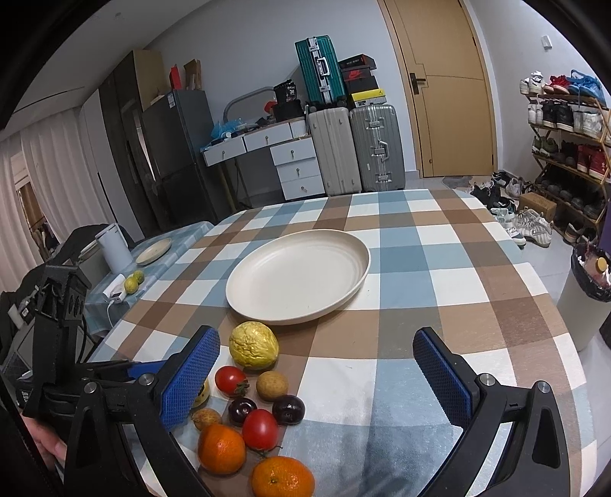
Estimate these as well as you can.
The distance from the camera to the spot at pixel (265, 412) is 0.15 metres.
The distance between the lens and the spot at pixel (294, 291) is 0.30 metres.
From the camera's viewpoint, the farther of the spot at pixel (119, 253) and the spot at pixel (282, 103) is the spot at pixel (282, 103).
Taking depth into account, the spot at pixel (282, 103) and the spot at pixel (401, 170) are 1.08 metres apart.
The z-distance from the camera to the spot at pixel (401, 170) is 1.64 metres.
